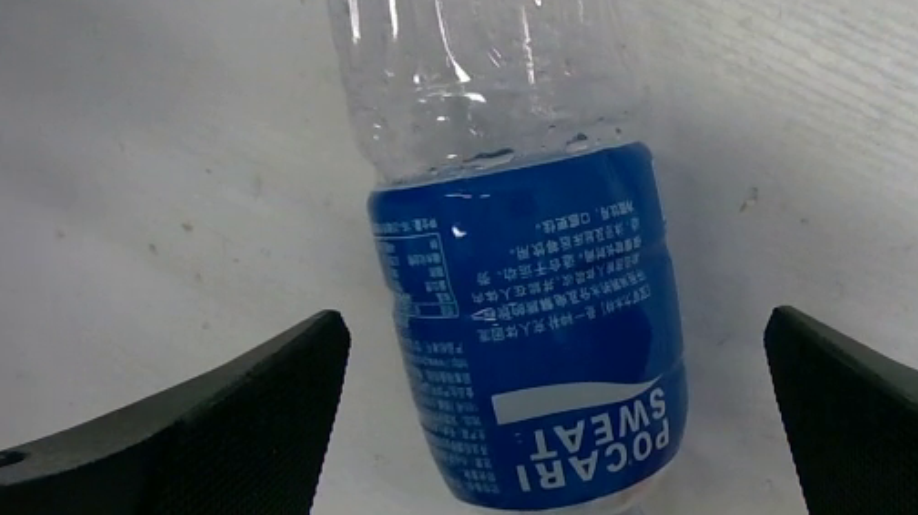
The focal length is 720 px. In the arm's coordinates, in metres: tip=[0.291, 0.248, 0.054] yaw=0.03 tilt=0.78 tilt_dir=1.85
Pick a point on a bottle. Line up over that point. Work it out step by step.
Bottle: pixel (521, 323)
Spot straight below the gripper: (556, 310)
Error right in the picture ≈ -0.003 m
Error up in the picture ≈ 0.001 m
Picture right, in the arm's axes = (cos(yaw), sin(yaw)) = (cos(0.03), sin(0.03)) = (1.000, 0.030)
Picture up, in the arm's axes = (-sin(yaw), cos(yaw)) = (-0.030, 1.000)
Move = error right · picture right + error up · picture up = -0.003 · (1.000, 0.030) + 0.001 · (-0.030, 1.000) = (-0.003, 0.001) m
Target = tip + move = (0.291, 0.248) + (-0.003, 0.001) = (0.288, 0.249) m
Length of the move = √((-0.003)² + 0.001²) = 0.003 m
Already lined up (within 0.02 m)? 0.003 < 0.02, so yes
